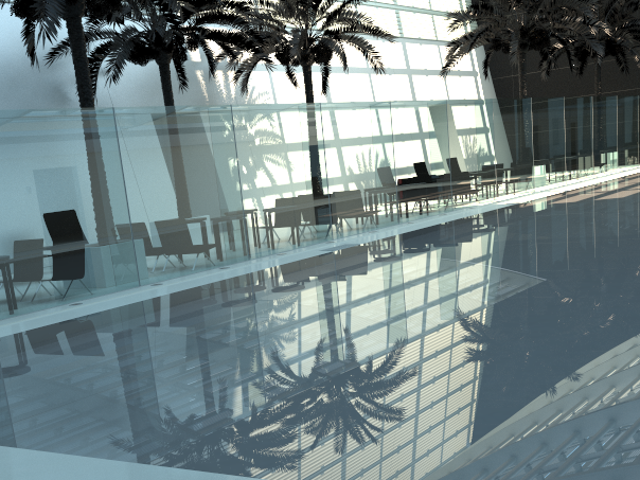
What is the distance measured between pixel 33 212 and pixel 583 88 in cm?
3292

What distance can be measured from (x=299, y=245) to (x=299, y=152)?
68.3 inches

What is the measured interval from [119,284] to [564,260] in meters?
6.41

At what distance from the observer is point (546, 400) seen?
578 centimetres

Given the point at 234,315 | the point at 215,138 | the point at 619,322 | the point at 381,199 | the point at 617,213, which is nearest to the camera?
the point at 619,322

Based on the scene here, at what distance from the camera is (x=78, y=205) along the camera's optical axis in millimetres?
13415

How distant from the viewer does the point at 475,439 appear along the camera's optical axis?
5103 millimetres

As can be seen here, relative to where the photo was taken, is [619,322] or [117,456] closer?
[117,456]

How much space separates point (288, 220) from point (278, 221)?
1.13 feet

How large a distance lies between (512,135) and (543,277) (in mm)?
16563

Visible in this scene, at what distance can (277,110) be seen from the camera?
17.6m

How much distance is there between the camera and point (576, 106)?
104 ft

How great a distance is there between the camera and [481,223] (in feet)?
65.3

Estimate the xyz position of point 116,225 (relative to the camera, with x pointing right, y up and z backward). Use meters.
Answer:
(-3.05, 0.22, -14.01)

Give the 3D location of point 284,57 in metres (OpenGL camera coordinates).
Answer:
(-0.98, 4.77, -26.30)

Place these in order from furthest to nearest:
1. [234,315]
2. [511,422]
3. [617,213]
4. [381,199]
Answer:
[381,199] > [617,213] > [234,315] > [511,422]

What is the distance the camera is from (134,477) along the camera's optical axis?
16.2 ft

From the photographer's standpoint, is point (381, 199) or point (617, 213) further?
point (381, 199)

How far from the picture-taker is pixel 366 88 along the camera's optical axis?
34080 millimetres

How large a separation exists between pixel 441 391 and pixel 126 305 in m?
7.23

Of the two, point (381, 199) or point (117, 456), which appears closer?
point (117, 456)

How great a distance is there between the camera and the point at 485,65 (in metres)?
32.5

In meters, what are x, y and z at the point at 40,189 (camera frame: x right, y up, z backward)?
(-3.82, 0.69, -12.86)
